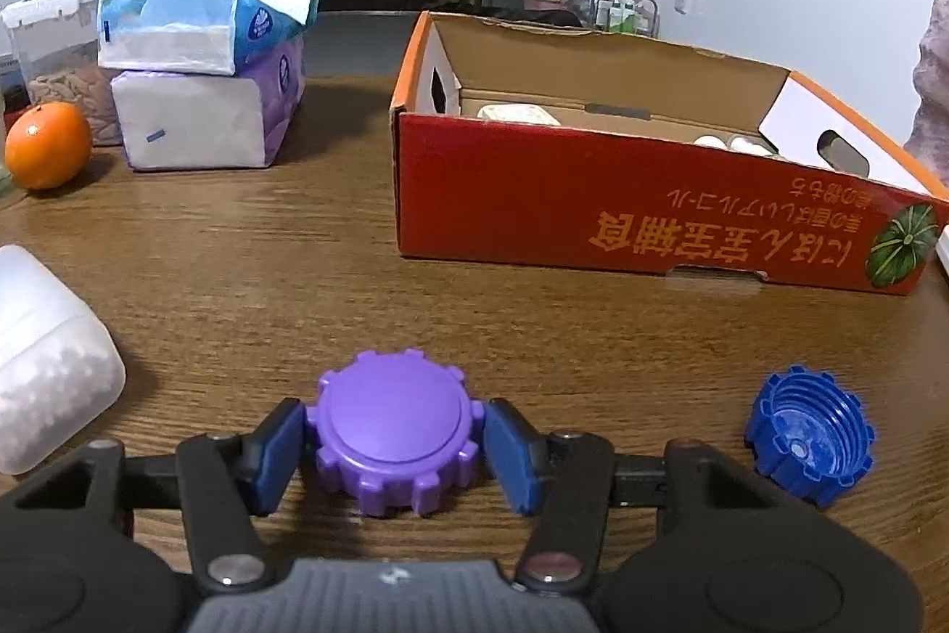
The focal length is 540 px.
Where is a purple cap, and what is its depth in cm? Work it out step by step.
Location: (397, 447)
Edge pixels: (315, 435), (475, 430)
Apparent size = √((475 − 315)² + (435 − 430)²) = 160 px
True size ≈ 4.3 cm
Depth = focal length × true size ÷ apparent size = 540 × 4.3 ÷ 160 = 14.5 cm
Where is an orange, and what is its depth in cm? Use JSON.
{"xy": [48, 146], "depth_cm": 29.0}
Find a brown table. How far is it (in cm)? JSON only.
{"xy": [255, 287], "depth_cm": 23.4}
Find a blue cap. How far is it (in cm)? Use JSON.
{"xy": [810, 436], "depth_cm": 15.5}
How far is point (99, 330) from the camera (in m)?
0.168
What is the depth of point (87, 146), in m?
0.317
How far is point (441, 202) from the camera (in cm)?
22.7
